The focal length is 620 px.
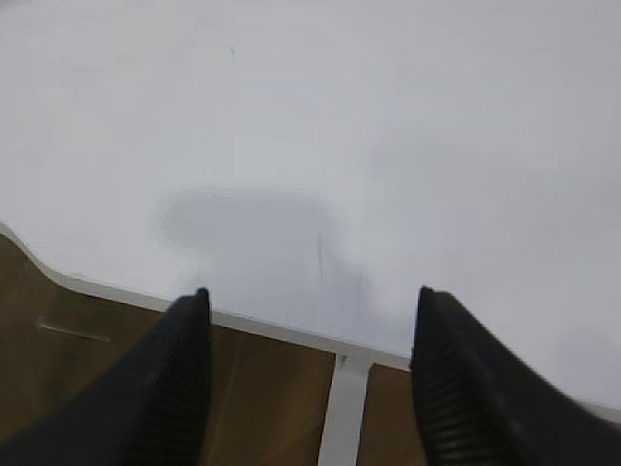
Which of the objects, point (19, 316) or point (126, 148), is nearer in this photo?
point (126, 148)

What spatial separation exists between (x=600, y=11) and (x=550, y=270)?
286 millimetres

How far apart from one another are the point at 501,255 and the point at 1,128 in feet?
1.02

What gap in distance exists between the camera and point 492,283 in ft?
1.21

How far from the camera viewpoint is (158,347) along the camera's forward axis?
9.5cm

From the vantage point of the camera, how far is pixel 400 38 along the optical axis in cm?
47.5

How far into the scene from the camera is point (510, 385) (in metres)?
0.09

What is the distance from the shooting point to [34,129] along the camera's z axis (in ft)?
1.23

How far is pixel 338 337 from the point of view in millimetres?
335

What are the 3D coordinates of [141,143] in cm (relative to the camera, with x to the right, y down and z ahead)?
(-10.4, -5.5, 38.1)

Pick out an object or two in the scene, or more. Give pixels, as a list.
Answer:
- white table leg (335, 459)

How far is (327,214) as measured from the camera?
37.6cm

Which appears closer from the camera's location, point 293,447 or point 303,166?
point 303,166

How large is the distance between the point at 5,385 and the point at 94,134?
87.3 centimetres

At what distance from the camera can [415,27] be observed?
0.48 meters

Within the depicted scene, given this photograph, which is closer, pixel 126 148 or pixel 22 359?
pixel 126 148

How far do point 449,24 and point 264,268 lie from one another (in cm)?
27.4

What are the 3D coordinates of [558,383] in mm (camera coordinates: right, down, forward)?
(135, 82, 341)
